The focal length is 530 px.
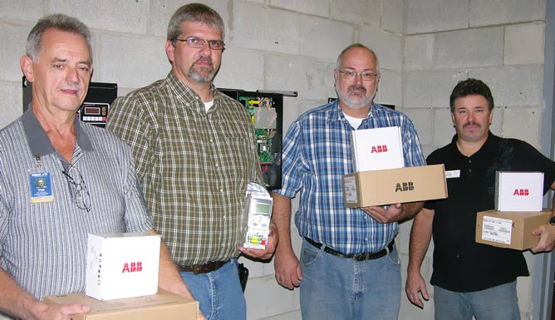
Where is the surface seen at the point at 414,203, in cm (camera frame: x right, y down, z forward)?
(72, 23, 279)

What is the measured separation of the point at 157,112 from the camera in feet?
7.14

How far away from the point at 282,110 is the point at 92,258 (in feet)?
5.76

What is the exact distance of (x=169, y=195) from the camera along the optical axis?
6.96 feet

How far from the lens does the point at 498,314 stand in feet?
9.46

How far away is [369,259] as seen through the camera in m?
2.73

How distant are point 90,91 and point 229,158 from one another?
0.68m

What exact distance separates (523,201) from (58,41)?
2414 mm

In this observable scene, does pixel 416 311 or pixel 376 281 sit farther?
pixel 416 311

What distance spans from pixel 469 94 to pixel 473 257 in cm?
92

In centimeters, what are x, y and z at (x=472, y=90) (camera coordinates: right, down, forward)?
(112, -40, 306)

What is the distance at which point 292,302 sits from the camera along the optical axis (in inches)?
131

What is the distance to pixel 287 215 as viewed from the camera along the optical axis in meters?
2.88

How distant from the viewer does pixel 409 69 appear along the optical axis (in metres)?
3.92

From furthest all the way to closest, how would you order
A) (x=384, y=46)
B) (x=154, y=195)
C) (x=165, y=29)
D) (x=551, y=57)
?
(x=384, y=46) → (x=551, y=57) → (x=165, y=29) → (x=154, y=195)

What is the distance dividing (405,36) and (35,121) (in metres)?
2.96

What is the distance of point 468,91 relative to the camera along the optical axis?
307 cm

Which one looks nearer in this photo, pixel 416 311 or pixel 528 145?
pixel 528 145

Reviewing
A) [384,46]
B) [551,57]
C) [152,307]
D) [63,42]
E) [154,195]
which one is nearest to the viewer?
[152,307]

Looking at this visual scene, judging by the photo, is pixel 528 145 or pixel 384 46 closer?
pixel 528 145

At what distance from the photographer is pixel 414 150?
288cm

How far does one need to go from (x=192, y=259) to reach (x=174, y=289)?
0.42 m

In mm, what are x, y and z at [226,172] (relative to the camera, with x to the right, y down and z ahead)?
(-217, 53, 2270)
